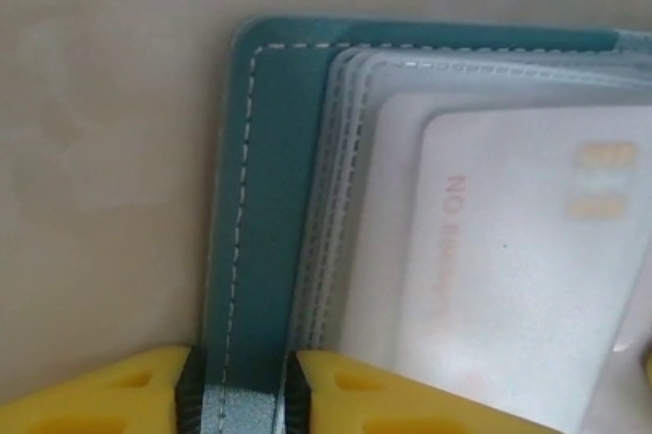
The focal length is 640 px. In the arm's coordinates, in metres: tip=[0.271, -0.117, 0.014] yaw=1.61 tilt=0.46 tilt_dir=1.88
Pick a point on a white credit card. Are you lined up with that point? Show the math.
White credit card: pixel (541, 240)
Going straight down, the gripper lands at: (245, 377)
Error right in the picture ~ 0.046 m
Error up in the picture ~ 0.017 m
Picture right, in the arm's axes = (cos(yaw), sin(yaw)) = (cos(1.61), sin(1.61)) = (-0.039, 0.999)
Picture up, in the arm's axes = (-sin(yaw), cos(yaw)) = (-0.999, -0.039)
Move = error right * picture right + error up * picture up = 0.046 * (-0.039, 0.999) + 0.017 * (-0.999, -0.039) = (-0.019, 0.045) m
Target = tip + move = (0.271, -0.117) + (-0.019, 0.045) = (0.252, -0.072) m
Distance to move = sqrt((-0.019)**2 + 0.045**2) = 0.049 m
Lined up (within 0.02 m)? 0.049 >= 0.02, so no
